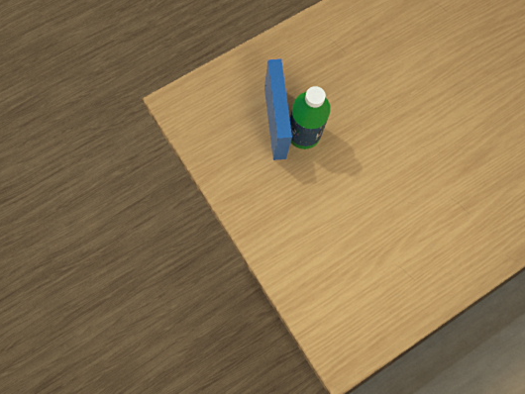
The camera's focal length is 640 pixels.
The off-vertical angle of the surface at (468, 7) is 90°.
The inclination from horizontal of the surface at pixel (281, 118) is 0°.
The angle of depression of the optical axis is 73°.
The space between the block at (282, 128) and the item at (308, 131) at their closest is 0.3 in.
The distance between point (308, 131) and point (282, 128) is 1.9 in.
